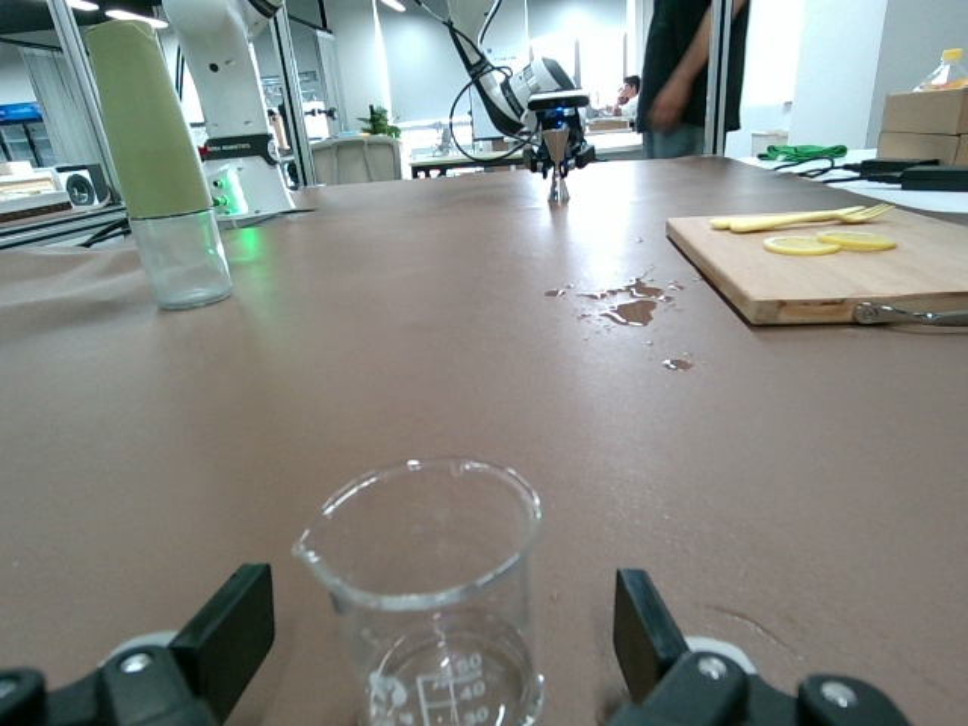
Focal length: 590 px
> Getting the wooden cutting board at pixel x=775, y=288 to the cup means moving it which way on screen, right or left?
left
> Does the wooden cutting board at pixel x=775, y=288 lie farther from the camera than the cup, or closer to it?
farther
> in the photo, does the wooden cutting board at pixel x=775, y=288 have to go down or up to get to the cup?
down
